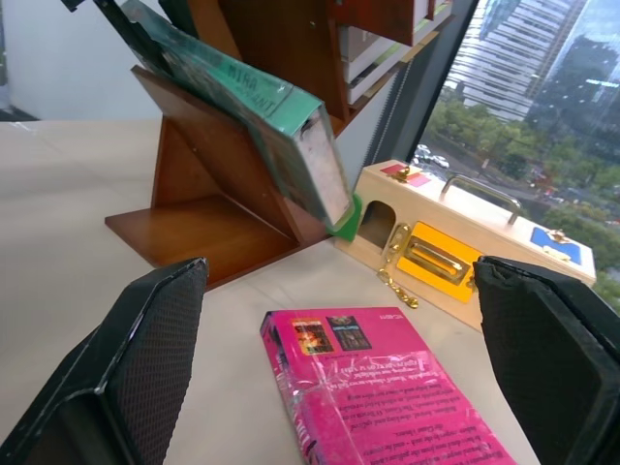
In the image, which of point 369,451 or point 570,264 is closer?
point 369,451

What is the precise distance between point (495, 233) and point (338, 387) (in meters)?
0.24

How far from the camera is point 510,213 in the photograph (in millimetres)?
464

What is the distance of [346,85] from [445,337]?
0.930ft

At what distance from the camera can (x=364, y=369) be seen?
30.0 centimetres

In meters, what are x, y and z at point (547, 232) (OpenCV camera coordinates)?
(0.284, 0.001, 0.440)

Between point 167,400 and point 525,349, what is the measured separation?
0.07 metres

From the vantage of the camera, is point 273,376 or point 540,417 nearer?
point 540,417

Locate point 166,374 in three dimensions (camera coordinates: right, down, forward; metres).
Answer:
(-0.027, 0.028, 0.075)

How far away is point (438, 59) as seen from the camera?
78.0 cm

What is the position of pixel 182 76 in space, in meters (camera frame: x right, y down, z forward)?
(-0.100, -0.128, 0.310)

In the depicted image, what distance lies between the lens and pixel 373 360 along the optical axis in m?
0.31

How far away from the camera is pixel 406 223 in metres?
0.45

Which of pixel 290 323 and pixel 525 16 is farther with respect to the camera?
pixel 525 16

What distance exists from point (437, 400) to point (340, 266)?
0.20 meters

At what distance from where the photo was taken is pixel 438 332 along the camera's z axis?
408 mm

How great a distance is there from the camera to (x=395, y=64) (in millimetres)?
418

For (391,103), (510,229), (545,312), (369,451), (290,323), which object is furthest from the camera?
(391,103)

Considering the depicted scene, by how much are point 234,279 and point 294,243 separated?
102mm

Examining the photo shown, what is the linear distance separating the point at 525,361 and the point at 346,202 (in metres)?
0.26

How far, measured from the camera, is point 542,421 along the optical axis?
0.231 ft

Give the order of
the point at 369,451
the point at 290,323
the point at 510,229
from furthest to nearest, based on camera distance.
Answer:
the point at 510,229 > the point at 290,323 > the point at 369,451

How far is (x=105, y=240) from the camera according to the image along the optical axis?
0.39 meters
